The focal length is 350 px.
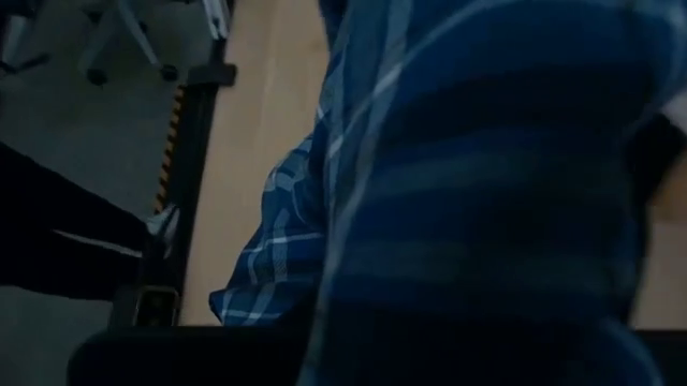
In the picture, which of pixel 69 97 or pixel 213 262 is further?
pixel 69 97

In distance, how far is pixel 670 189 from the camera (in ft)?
0.904

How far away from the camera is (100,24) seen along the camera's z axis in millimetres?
1344

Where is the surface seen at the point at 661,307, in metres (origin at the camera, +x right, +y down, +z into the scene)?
(0.234, 0.084, 0.254)

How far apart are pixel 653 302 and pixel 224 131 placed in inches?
15.96

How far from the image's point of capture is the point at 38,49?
1.471 meters

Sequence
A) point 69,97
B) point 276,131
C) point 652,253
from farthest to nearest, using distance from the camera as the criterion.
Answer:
point 69,97
point 276,131
point 652,253

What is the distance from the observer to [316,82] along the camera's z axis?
36.7cm

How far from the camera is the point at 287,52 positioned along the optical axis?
0.387 meters

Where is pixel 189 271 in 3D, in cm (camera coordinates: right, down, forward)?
(-15.1, 7.5, 33.3)

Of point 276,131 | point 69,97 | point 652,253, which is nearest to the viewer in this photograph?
point 652,253

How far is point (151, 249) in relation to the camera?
1.078 ft

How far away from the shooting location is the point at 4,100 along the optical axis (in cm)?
142.0

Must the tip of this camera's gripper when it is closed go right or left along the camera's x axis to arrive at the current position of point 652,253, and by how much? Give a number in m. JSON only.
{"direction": "right", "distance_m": 0.226}

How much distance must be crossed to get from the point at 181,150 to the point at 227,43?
0.457 ft

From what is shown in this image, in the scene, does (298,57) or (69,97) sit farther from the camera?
(69,97)

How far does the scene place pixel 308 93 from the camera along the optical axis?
36.6 cm

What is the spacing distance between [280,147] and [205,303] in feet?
0.545

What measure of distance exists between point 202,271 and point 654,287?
377 mm

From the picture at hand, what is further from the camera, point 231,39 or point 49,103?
point 49,103

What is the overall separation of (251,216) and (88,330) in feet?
4.019

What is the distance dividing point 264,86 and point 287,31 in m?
0.073

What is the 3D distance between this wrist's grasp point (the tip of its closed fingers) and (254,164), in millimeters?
270

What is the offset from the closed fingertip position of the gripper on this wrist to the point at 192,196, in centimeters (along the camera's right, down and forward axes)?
(-16.8, -1.6, 24.5)

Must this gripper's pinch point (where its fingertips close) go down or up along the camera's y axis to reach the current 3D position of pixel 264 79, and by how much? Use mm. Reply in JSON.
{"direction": "up", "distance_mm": 145}

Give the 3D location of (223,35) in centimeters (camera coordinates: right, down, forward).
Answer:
(-14.4, -18.6, 40.6)

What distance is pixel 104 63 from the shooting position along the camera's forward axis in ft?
4.510
